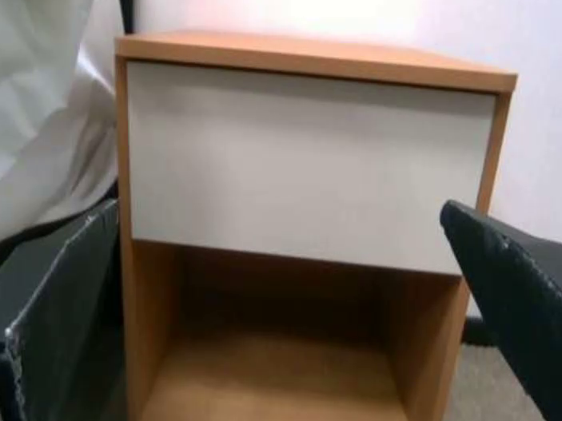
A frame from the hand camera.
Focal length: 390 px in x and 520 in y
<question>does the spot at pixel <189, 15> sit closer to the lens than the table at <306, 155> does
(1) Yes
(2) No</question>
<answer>(2) No</answer>
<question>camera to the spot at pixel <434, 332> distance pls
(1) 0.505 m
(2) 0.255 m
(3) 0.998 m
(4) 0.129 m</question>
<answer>(1) 0.505 m</answer>
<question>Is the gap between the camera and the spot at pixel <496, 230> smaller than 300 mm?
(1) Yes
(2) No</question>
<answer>(1) Yes</answer>
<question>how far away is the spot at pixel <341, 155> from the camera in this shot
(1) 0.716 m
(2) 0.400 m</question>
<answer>(2) 0.400 m</answer>
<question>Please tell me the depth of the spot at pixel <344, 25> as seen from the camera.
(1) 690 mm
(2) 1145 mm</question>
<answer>(1) 690 mm</answer>
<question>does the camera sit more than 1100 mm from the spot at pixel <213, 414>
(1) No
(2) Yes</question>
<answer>(1) No</answer>
